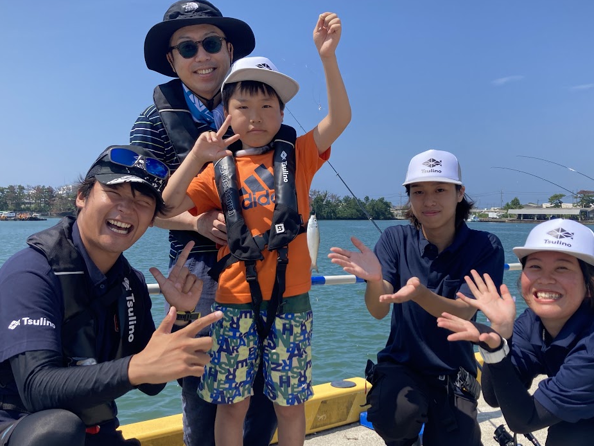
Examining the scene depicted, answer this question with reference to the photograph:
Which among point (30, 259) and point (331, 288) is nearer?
point (30, 259)

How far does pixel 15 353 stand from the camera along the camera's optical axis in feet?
6.29

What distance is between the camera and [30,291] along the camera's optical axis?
6.67ft

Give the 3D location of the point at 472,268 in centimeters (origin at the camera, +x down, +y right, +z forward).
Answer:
(28, 106, 312)

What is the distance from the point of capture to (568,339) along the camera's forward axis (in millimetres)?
2428

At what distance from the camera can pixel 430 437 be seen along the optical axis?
3098 mm

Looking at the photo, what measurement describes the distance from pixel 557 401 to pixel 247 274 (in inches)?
60.7

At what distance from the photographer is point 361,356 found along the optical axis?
9.42m

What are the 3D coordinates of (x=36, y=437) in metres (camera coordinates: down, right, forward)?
(0.72, -0.88, 1.82)

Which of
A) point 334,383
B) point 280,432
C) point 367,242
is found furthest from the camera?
point 367,242

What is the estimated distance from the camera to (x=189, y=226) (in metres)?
2.85

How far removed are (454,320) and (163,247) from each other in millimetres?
36495

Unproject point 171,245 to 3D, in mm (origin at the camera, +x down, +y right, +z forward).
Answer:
(129, -721, 3105)

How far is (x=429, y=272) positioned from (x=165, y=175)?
1679 millimetres

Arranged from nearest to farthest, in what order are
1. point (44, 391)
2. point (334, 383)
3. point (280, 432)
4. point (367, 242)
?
point (44, 391) → point (280, 432) → point (334, 383) → point (367, 242)

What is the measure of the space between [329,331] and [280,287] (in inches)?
359

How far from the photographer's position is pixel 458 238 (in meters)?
3.22

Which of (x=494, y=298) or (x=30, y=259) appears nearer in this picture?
(x=30, y=259)

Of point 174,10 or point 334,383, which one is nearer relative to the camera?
point 174,10

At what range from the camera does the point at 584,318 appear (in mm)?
2433

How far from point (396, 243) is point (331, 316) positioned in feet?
33.3

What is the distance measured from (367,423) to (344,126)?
2.21 metres

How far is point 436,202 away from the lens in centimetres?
315
